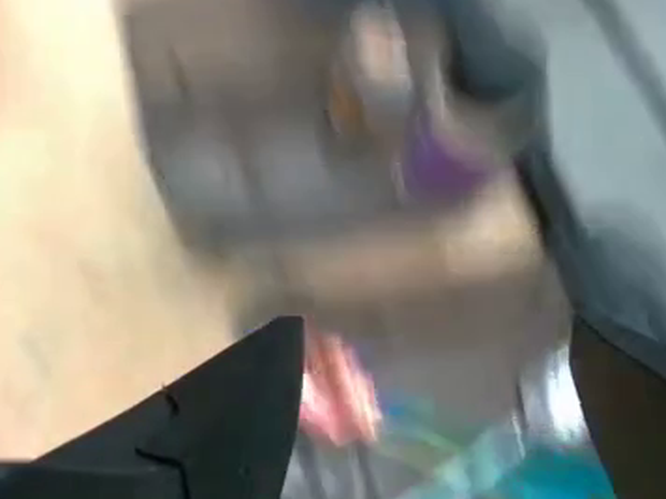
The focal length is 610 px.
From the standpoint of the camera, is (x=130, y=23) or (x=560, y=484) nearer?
(x=560, y=484)

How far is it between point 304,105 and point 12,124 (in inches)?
6.20

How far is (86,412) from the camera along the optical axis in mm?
275

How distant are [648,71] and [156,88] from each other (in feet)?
5.17

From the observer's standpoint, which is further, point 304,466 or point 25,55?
point 25,55

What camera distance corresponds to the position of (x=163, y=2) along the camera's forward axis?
0.32 metres

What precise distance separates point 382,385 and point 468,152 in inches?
4.84

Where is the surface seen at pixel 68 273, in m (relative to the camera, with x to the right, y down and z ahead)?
(-0.127, 0.011, 0.300)

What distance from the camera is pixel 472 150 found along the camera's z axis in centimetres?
29.2

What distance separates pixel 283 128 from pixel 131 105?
85 millimetres

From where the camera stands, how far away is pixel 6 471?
1.45 inches

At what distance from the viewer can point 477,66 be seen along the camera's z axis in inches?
9.80

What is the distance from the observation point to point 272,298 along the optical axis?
1.018 ft

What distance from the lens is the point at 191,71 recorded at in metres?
0.36

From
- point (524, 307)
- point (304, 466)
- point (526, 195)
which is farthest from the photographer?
point (526, 195)

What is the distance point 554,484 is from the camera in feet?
0.95

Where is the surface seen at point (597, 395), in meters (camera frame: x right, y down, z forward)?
(0.042, 0.023, 0.093)

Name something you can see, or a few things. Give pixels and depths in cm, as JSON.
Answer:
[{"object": "bright packet", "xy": [479, 466], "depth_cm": 28.8}]
